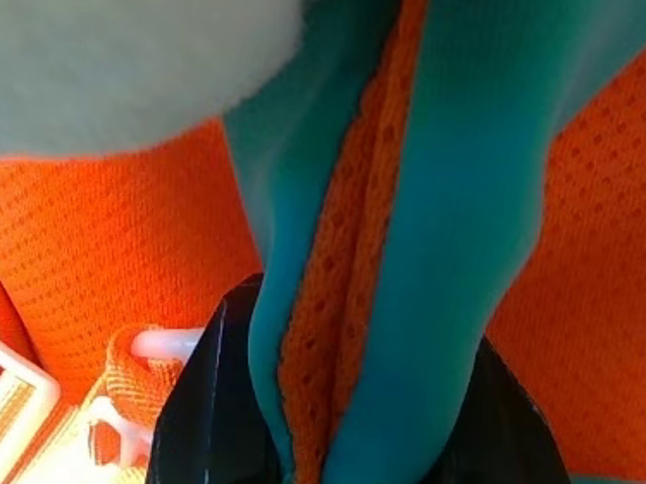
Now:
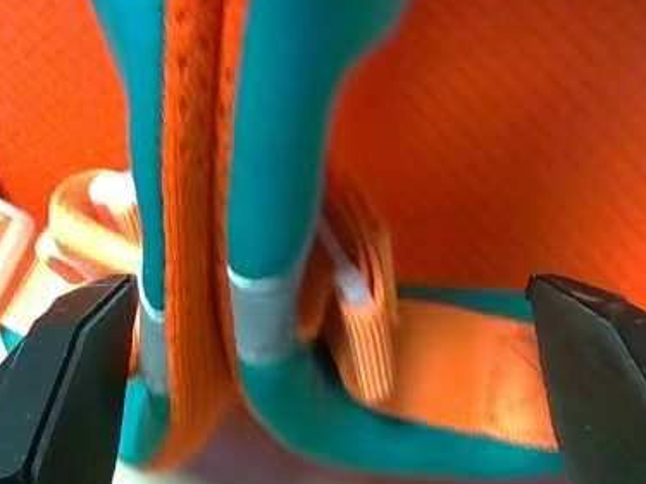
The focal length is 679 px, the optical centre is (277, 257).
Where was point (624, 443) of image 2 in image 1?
on the gripper
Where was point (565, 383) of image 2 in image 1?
on the gripper
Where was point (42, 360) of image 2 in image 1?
on the gripper
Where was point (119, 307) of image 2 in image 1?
on the gripper
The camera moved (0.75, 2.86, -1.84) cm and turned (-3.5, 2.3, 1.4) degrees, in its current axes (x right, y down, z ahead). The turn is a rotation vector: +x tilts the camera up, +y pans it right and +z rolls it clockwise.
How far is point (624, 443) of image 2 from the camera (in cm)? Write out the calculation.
In image 1: it moves with the camera, so can't triangulate
Depth by eye: about 8.9 cm
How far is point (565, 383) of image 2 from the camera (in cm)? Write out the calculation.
In image 1: it moves with the camera, so can't triangulate
Depth by eye: about 10.8 cm
